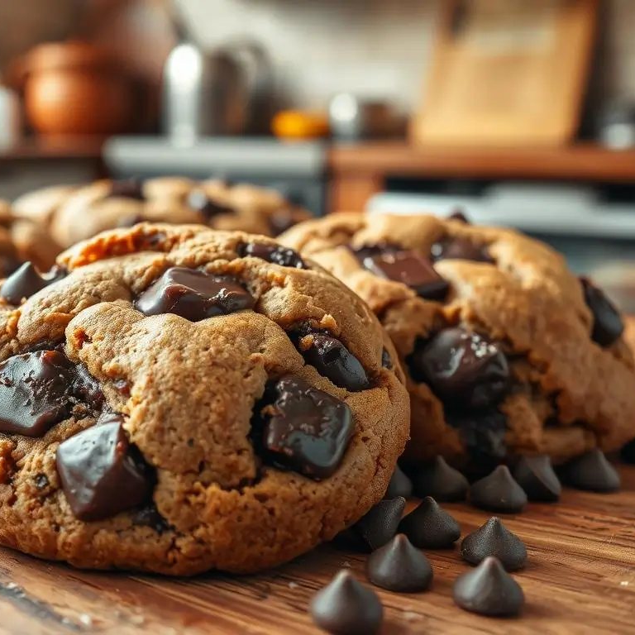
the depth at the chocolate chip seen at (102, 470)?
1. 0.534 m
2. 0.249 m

2

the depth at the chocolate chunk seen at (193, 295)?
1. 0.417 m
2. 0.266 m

2

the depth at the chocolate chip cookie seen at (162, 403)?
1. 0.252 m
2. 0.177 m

1

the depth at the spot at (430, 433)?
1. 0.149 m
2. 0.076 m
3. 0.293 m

3

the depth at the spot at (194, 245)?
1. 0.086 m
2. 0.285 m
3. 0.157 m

2

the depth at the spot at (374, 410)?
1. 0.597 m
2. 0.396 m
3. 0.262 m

3

